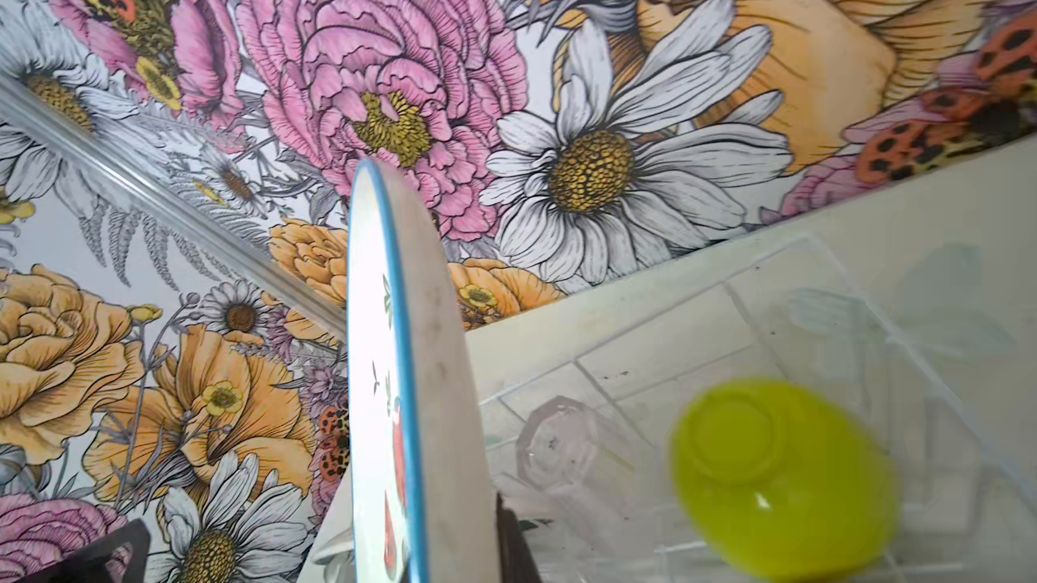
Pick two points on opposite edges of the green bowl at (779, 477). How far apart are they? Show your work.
Physical size: about 9.8 cm
Edge pixels: (735, 565), (831, 403)
Size in the image = sqrt((831 - 735)^2 + (565 - 403)^2) = 188 px
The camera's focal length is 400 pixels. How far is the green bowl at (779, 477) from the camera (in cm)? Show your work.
Depth = focal length * physical size / size in the image = 400 * 9.8 / 188 = 20.9 cm
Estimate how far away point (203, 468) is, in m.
0.690
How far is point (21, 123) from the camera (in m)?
0.641
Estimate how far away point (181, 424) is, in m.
0.685
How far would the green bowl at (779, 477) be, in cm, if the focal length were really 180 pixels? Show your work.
Depth = focal length * physical size / size in the image = 180 * 9.8 / 188 = 9.4 cm
